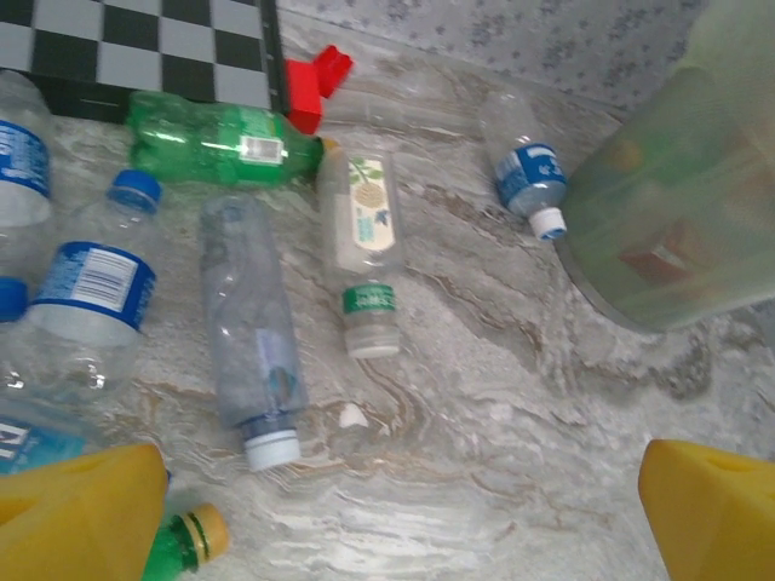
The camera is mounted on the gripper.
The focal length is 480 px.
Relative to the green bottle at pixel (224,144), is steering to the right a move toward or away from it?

Away from.

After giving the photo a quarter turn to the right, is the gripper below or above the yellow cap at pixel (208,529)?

Below.

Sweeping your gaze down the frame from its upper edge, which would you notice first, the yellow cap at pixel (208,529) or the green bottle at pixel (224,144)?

The green bottle.

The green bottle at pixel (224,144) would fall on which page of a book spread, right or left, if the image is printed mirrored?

Right.

